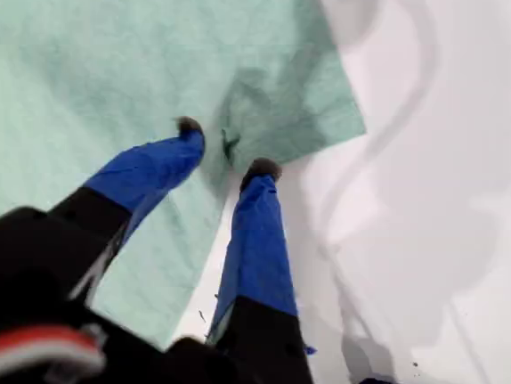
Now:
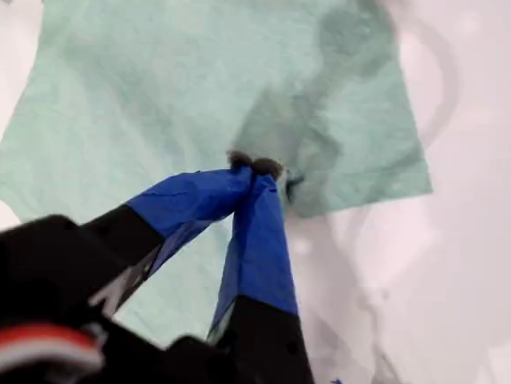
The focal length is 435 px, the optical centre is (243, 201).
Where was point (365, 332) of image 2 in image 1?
[324, 290]
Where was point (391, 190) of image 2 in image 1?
[326, 137]
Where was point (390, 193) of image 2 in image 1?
[326, 141]
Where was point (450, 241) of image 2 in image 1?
[394, 183]
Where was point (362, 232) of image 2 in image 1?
[306, 186]
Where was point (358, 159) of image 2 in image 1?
[290, 108]
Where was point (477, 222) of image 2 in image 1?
[419, 158]
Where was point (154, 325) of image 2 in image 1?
[116, 311]
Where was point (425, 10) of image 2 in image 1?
out of view
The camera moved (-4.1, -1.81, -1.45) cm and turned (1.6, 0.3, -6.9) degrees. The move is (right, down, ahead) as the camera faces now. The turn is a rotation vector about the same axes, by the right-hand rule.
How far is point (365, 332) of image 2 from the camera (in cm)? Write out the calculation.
Same point in image 1: (324, 290)
Lens distortion: small
Without the rotation = (324, 290) rotated by (-1.6, -0.3, 6.9) degrees = (310, 312)
Parallax in x = 310 − 365 = -55 px
Pixels from centre = 310 − 243 = 67 px
Depth = (focal length × move right − pixels from centre × move ahead) ÷ parallax = (435 × (-4.1) − 67 × (-1.45)) ÷ (-55) = (-1783.5 − (-97.15)) ÷ (-55) = -1686.35 ÷ (-55) = 30.7 cm
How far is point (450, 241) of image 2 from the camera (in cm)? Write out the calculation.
Same point in image 1: (394, 183)
Lens distortion: small
Without the rotation = (394, 183) rotated by (-1.6, -0.3, 6.9) degrees = (392, 213)
Parallax in x = 392 − 450 = -58 px
Pixels from centre = 392 − 243 = 149 px
Depth = (focal length × move right − pixels from centre × move ahead) ÷ parallax = (435 × (-4.1) − 149 × (-1.45)) ÷ (-58) = (-1783.5 − (-216.05)) ÷ (-58) = -1567.45 ÷ (-58) = 27.0 cm
